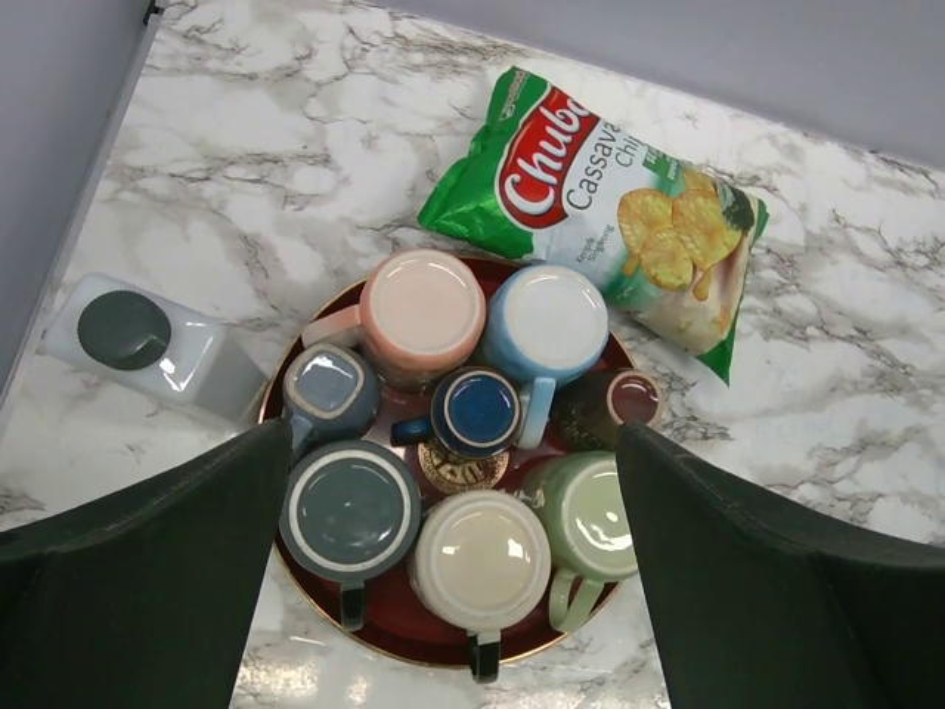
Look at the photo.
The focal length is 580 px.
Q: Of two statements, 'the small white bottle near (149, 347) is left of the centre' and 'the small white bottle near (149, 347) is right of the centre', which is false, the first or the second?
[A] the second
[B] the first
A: A
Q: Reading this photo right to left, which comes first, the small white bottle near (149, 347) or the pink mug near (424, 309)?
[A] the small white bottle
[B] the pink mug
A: B
